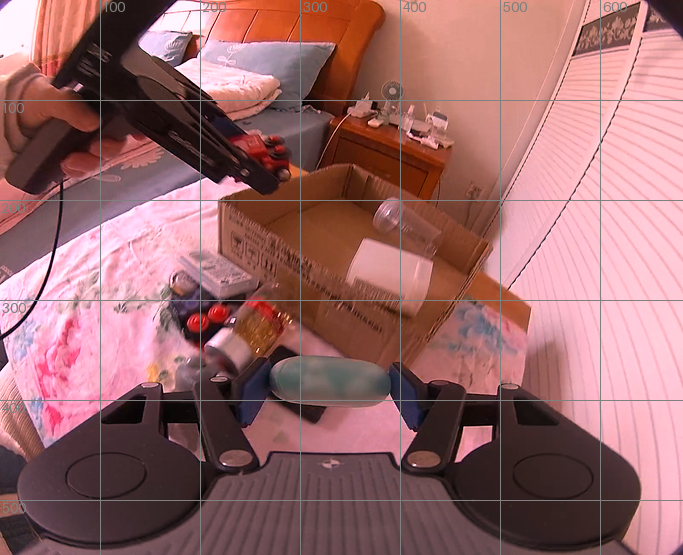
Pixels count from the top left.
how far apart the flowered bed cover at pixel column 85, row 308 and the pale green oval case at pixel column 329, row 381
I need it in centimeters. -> 30.1 centimetres
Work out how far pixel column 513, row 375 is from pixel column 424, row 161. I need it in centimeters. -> 94.8 centimetres
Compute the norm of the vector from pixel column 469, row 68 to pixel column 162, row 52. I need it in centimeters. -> 161.6 centimetres
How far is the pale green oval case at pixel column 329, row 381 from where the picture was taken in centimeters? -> 11.8 centimetres
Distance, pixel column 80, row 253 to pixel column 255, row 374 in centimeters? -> 36.5 centimetres
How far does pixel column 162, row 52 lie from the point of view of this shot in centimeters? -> 121.8 centimetres
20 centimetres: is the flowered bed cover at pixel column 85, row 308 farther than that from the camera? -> Yes
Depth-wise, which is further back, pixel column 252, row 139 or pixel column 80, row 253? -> Pixel column 80, row 253
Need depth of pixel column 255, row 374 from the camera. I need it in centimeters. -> 11.3 centimetres
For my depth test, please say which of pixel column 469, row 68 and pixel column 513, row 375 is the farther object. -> Pixel column 469, row 68
